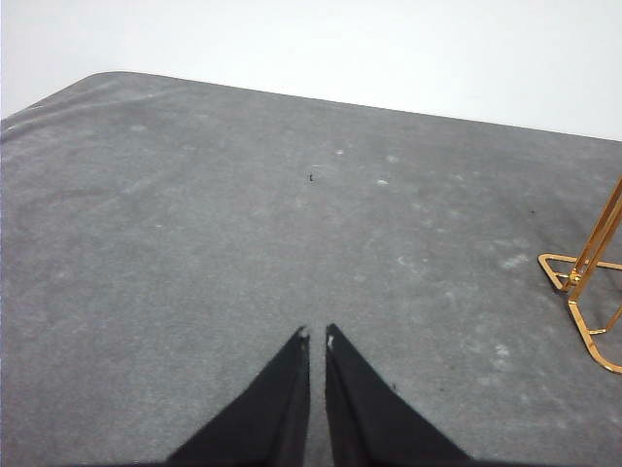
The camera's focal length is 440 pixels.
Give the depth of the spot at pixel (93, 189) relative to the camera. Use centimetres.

It's 39.4 centimetres away.

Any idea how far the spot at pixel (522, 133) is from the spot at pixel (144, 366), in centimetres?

Around 63.9 centimetres.

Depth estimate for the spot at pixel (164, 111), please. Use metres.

Looks like 0.573 metres.

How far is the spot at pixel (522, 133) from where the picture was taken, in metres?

It's about 0.682 metres away.

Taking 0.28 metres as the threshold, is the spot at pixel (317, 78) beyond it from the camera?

yes

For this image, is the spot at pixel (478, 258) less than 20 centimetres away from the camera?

no

